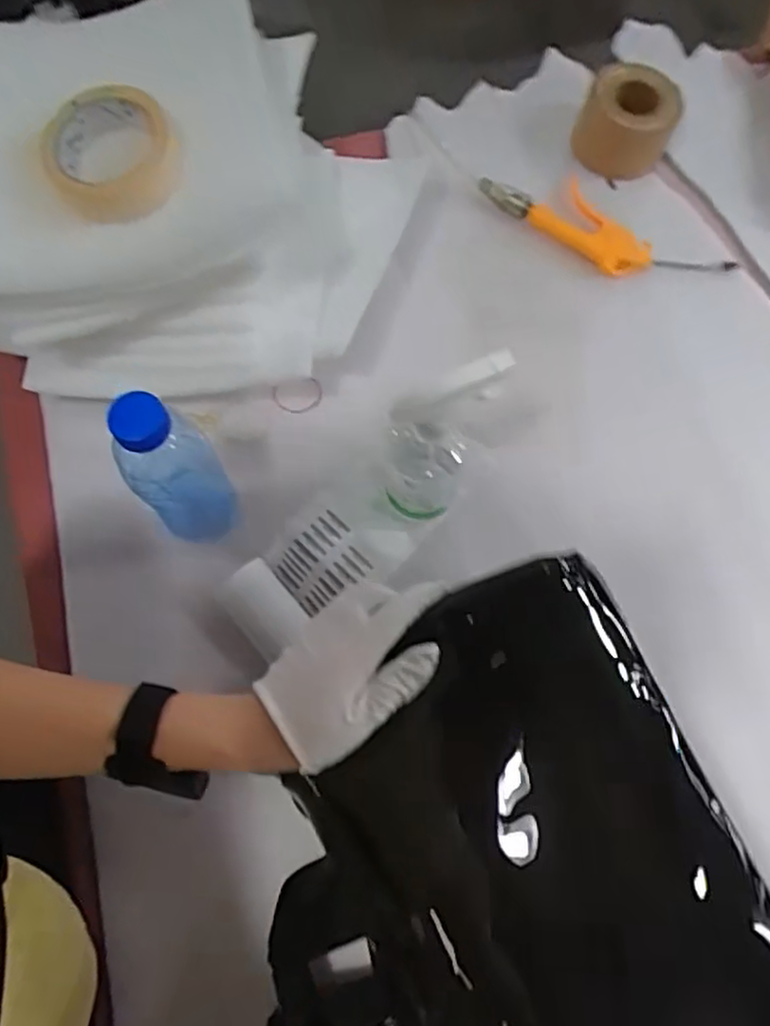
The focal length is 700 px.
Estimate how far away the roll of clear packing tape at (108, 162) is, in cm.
56.1
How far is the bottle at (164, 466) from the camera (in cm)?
59.3
